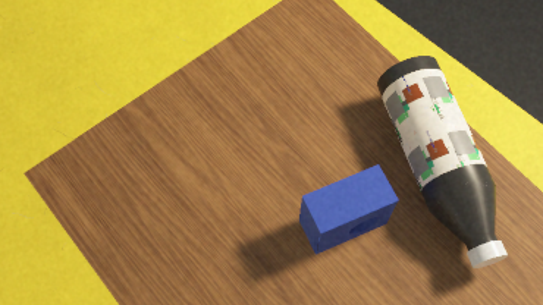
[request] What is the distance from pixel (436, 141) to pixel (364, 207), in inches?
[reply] 4 inches
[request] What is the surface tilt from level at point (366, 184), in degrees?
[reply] 0°
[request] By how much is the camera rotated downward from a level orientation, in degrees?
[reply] 65°
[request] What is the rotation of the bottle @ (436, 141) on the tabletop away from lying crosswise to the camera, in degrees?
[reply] 74°
